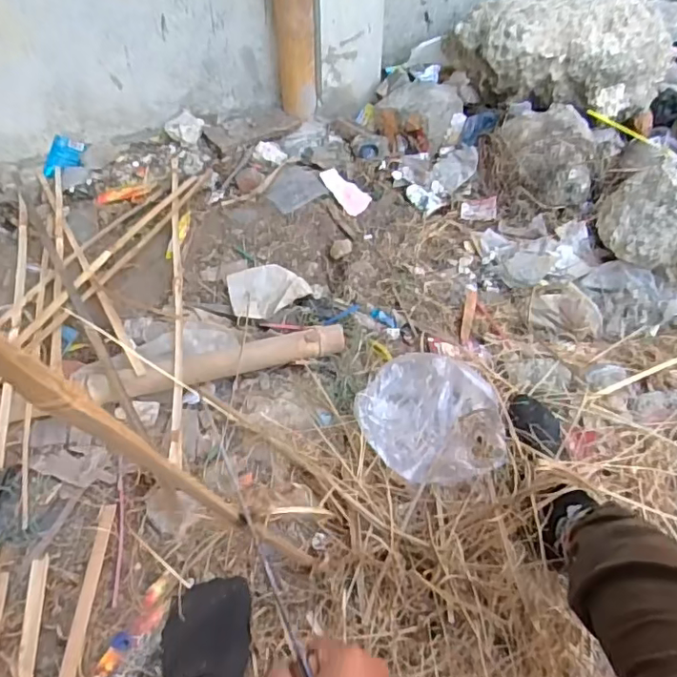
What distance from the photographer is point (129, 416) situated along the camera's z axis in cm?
82.4

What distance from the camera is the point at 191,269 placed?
3.586ft

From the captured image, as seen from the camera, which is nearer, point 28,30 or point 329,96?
point 28,30

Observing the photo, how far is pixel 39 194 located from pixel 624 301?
123.0 cm

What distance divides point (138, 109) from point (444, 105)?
0.710 m

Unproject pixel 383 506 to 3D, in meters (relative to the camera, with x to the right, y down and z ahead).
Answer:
(0.062, 0.230, 0.753)

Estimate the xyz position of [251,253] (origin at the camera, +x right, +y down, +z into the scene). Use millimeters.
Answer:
(-179, -175, 1128)

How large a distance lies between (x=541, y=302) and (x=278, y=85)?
822 millimetres

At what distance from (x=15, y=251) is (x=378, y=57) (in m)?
0.939

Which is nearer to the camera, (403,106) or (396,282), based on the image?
(396,282)

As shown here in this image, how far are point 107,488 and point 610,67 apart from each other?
1.212 metres

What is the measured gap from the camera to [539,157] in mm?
1126

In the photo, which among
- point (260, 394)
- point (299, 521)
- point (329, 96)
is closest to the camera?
point (299, 521)

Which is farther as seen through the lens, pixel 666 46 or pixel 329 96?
pixel 329 96

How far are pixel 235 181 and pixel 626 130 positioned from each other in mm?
832

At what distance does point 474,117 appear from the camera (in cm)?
130.4

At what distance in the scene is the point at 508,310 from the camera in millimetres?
1018

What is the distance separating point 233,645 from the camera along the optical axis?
0.613 m

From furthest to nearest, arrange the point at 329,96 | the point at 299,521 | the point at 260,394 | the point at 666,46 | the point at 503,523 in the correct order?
the point at 329,96 > the point at 666,46 > the point at 260,394 > the point at 299,521 > the point at 503,523

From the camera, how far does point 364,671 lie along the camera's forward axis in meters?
0.381

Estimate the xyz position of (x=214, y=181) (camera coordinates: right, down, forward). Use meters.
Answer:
(-0.277, -0.348, 1.224)

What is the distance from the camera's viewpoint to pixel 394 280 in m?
1.047

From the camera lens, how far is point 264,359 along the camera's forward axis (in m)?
0.901
